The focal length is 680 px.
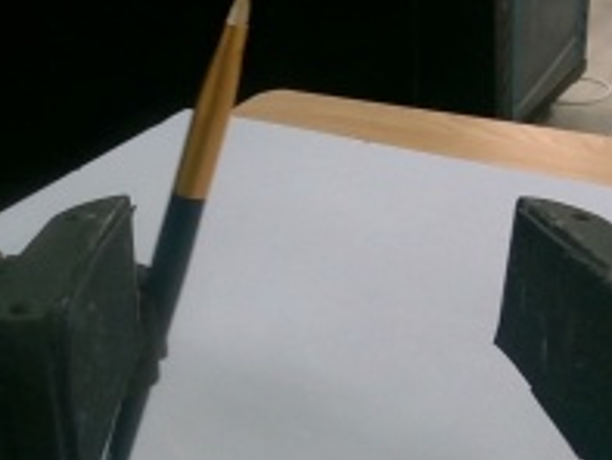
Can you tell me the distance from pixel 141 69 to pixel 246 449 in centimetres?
126.6

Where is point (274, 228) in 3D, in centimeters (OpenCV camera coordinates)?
(-2.0, -0.1, 41.9)

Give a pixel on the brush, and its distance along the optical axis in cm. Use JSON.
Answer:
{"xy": [175, 265], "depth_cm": 14.4}

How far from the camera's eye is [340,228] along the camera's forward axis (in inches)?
16.05

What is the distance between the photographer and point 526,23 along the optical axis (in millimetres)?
1717

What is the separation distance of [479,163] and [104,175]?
0.28 metres

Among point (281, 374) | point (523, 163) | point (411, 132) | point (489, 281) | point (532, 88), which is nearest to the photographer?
point (281, 374)

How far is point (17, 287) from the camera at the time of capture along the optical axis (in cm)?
7.8

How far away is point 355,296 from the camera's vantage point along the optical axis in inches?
13.78

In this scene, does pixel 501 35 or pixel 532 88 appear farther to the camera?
pixel 532 88

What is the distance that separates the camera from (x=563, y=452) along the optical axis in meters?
0.25

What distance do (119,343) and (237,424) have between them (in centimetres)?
20.6

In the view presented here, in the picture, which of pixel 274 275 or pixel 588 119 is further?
pixel 588 119

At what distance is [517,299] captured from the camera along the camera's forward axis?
0.372ft

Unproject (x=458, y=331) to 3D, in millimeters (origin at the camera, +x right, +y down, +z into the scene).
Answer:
(71, 48, 317)

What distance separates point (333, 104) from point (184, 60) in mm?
985

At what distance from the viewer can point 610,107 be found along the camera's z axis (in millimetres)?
2026

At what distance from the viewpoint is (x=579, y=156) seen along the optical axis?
0.47 meters
